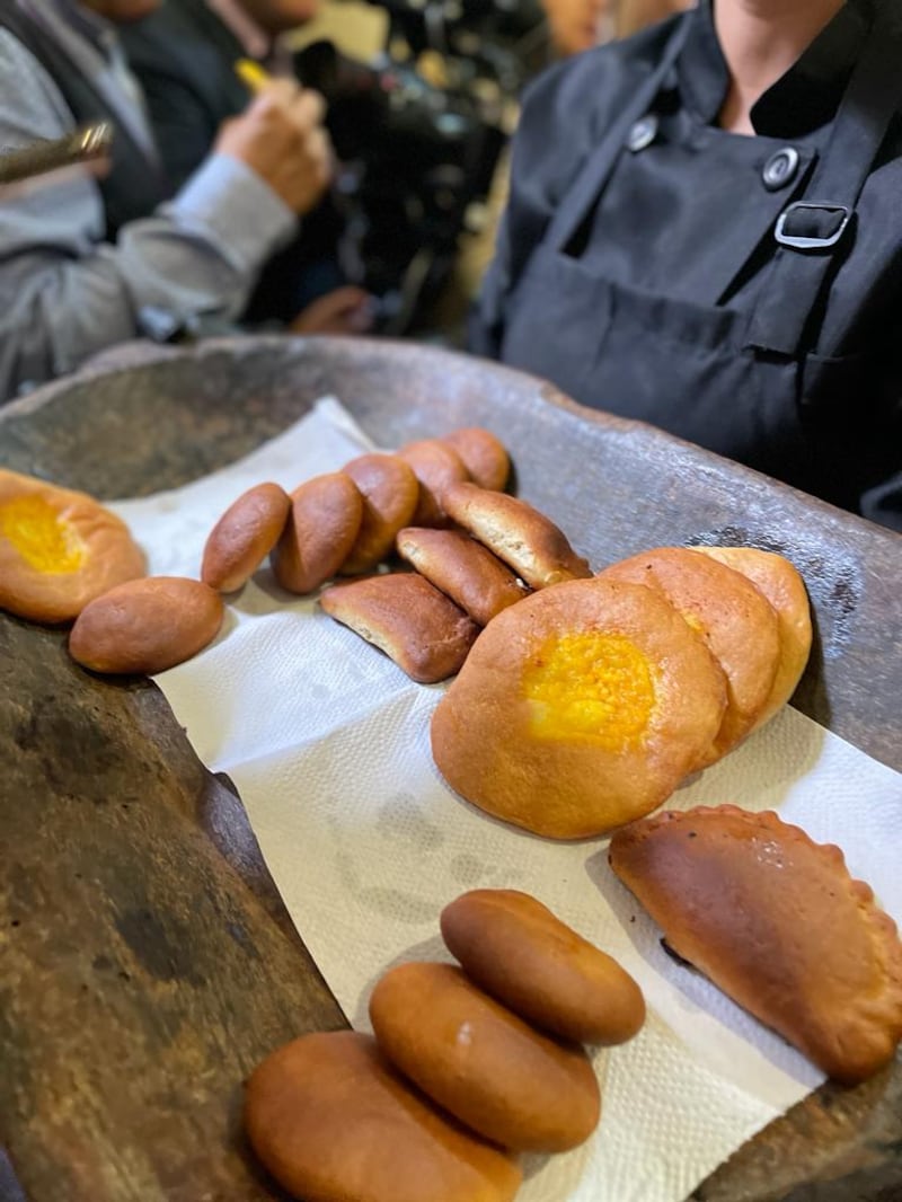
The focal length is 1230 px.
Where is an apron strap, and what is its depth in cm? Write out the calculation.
Location: (611, 146)
Endpoints: (551, 247), (690, 14)
Span in the image = √((690 - 551)² + (247 - 14)²) = 271 px
Actual span ≈ 15.2 cm
Distance = focal length · actual span / span in the image = 1230 · 15.2 / 271 = 69.0 cm
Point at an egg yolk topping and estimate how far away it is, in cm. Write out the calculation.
Location: (590, 690)
Endpoints: (522, 677), (653, 701)
Span in the image = √((653 - 522)² + (701 - 677)²) = 133 px
Actual span ≈ 5.5 cm
Distance = focal length · actual span / span in the image = 1230 · 5.5 / 133 = 50.9 cm
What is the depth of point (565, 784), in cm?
50.1
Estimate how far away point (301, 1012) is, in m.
0.47
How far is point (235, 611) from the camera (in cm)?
61.7
